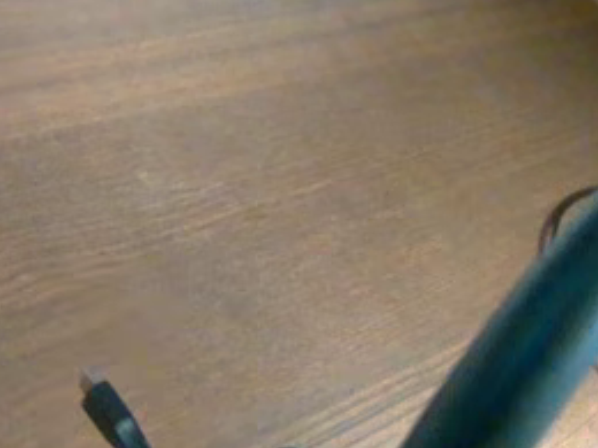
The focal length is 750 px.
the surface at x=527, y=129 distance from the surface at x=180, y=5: 13.9 inches
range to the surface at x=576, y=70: 32.6 inches
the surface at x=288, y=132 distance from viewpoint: 22.9 inches
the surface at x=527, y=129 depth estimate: 28.6 inches
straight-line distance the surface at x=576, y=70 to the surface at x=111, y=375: 25.1 inches
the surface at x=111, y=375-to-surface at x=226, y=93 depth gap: 6.0 inches
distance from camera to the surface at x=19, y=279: 16.9 inches
